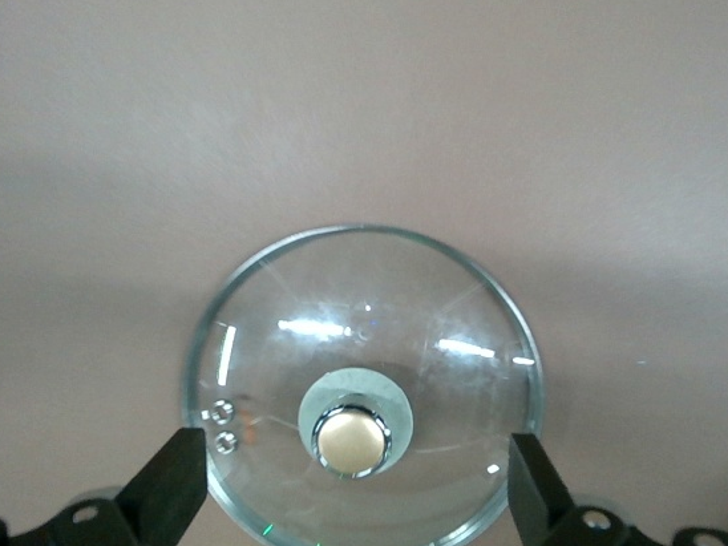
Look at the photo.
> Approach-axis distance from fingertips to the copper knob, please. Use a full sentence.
Counting only the direction the gripper points, the copper knob is ahead of the jaw tips by 124 millimeters.
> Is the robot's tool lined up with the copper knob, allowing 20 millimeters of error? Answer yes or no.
no
